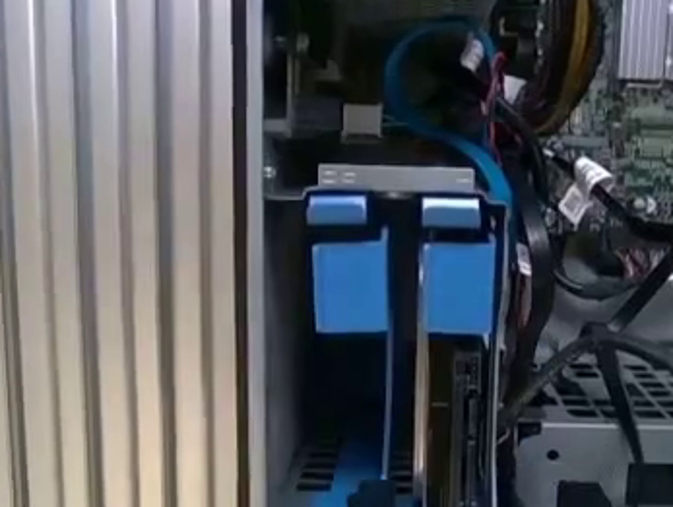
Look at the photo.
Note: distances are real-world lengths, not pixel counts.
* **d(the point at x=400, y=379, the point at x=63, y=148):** 0.216 m
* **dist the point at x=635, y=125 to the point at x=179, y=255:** 0.224 m
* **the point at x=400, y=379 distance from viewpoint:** 0.258 m
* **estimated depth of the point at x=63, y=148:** 0.380 m
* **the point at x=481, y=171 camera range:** 0.259 m
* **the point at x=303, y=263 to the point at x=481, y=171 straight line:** 0.068 m
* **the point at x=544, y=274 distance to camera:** 0.246 m
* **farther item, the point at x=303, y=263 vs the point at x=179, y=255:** The point at x=179, y=255
